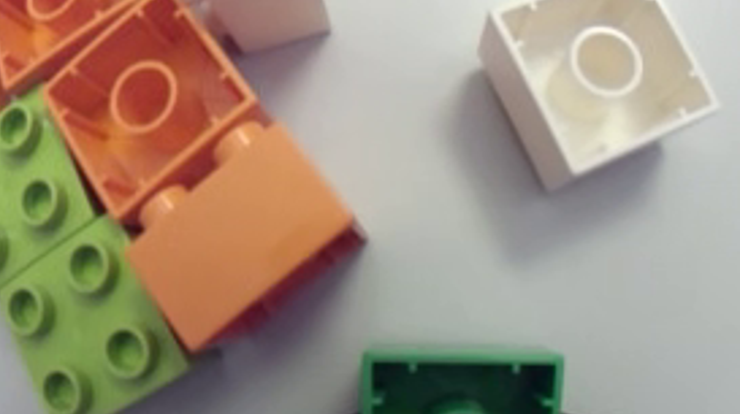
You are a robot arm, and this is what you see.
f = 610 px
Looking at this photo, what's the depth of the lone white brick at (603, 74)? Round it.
10 centimeters, roughly.
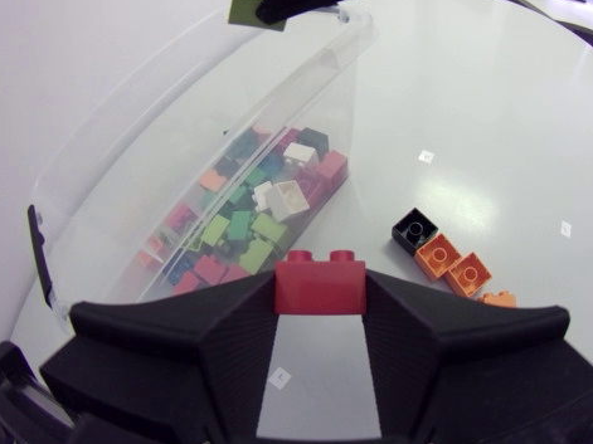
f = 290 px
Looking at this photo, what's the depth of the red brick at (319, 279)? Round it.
10 centimeters, roughly.
